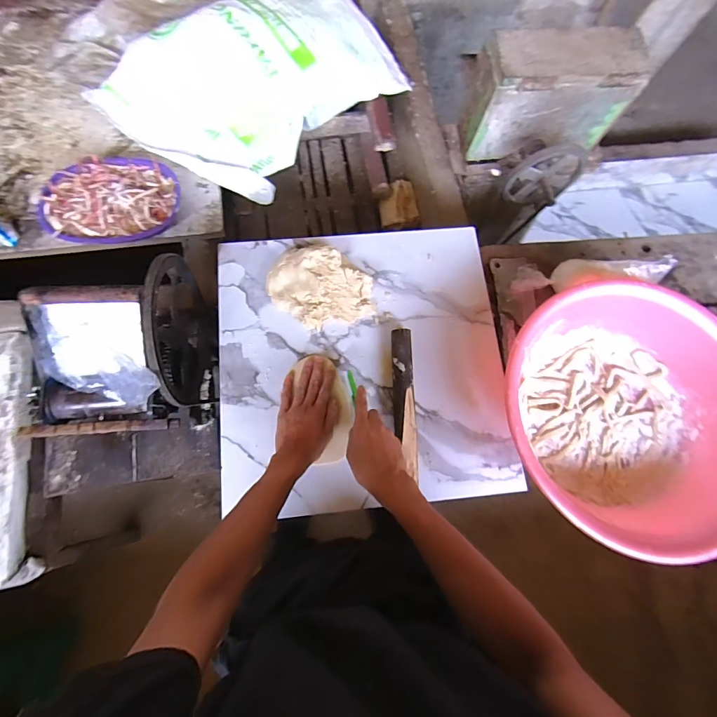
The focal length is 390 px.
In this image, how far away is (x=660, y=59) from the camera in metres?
1.52

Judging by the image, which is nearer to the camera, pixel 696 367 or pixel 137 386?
pixel 137 386

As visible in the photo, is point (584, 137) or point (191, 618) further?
point (584, 137)

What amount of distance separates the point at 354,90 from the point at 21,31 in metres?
0.95

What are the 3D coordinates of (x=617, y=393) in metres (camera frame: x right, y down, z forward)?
(0.466, 0.063, 0.705)

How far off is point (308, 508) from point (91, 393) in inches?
15.33

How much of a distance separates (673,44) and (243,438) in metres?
2.08

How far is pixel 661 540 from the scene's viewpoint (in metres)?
0.54

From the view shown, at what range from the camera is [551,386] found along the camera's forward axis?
2.321ft

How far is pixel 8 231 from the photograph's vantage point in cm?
91.5

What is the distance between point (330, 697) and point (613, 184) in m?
2.29

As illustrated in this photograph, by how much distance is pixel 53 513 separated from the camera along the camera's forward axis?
901 mm

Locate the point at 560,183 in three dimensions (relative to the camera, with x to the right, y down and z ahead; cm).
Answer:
(54.5, -47.1, 105.3)

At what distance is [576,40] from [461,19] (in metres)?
0.80

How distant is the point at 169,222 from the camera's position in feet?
3.07

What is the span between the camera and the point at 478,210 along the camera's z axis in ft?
3.67

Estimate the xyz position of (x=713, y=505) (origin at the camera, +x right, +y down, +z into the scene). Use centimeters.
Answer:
(54.6, 22.6, 60.3)

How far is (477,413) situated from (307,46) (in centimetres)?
90.3

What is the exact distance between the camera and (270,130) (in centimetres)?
96.6

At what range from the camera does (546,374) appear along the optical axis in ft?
2.35

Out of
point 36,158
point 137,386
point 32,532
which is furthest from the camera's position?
point 36,158

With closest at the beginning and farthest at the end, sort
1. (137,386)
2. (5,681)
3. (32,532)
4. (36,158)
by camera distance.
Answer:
(137,386) < (32,532) < (36,158) < (5,681)

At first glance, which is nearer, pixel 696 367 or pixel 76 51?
pixel 696 367
